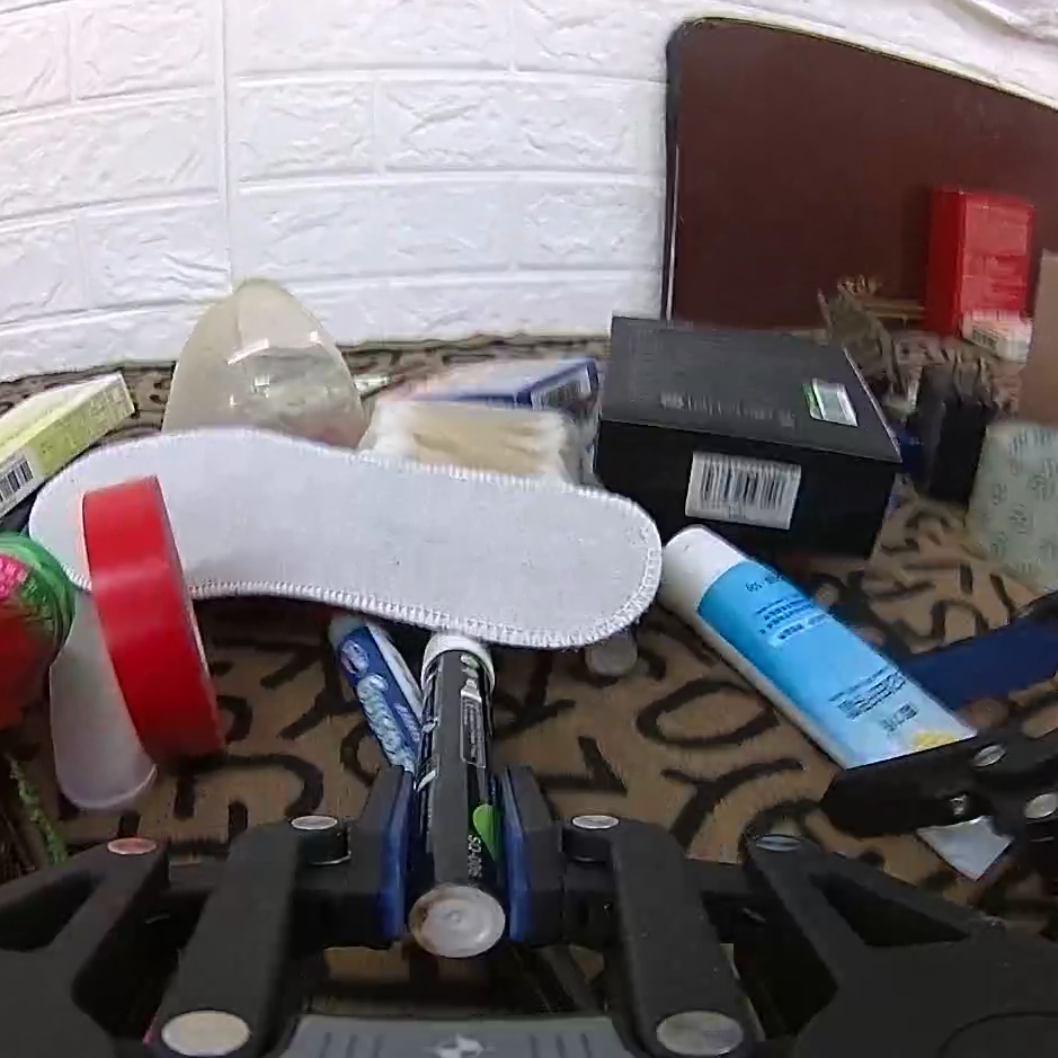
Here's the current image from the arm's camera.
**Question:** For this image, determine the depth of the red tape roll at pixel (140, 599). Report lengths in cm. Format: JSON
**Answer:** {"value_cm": 17.1}

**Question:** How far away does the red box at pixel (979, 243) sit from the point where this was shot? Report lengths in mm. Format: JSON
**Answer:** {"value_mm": 568}

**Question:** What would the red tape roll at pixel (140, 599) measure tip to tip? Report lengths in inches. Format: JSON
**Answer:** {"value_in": 2.5}

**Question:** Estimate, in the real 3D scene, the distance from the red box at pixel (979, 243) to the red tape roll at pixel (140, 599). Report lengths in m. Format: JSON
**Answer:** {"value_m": 0.710}

